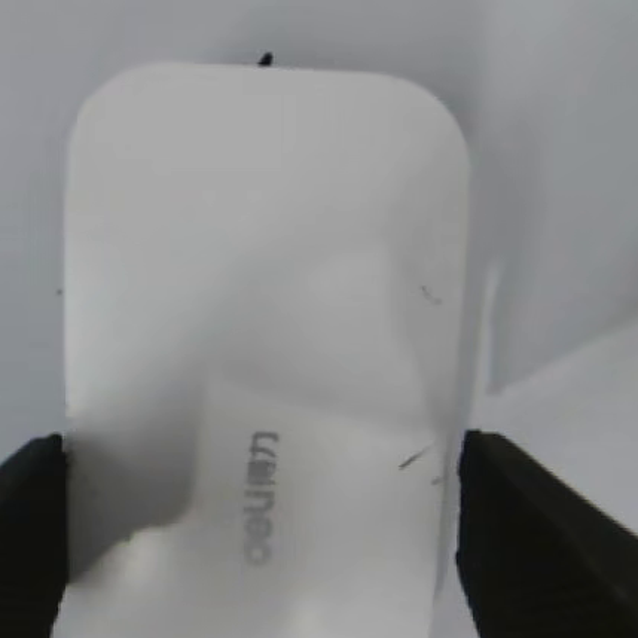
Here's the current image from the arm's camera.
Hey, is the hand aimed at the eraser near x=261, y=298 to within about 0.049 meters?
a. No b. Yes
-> b.
